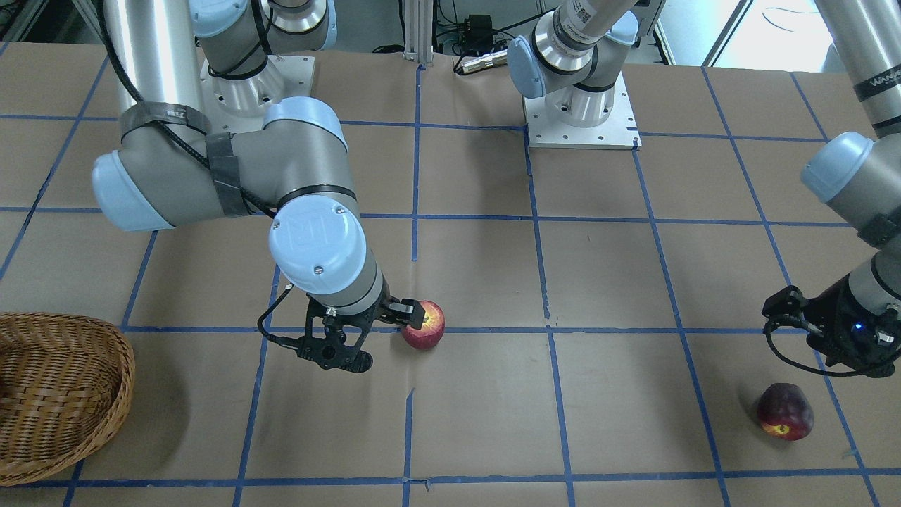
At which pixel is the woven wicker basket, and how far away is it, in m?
(67, 382), 0.766 m
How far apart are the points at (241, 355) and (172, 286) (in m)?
0.19
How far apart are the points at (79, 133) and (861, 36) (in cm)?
135.0
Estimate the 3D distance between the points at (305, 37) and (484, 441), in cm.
80.1
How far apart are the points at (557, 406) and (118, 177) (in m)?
0.67
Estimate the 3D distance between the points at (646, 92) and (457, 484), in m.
0.97
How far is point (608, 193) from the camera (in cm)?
102.7
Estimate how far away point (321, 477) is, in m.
0.73
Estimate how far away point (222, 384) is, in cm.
79.4
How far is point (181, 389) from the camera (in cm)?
78.4
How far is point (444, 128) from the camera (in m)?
1.09
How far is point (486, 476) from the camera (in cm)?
74.1
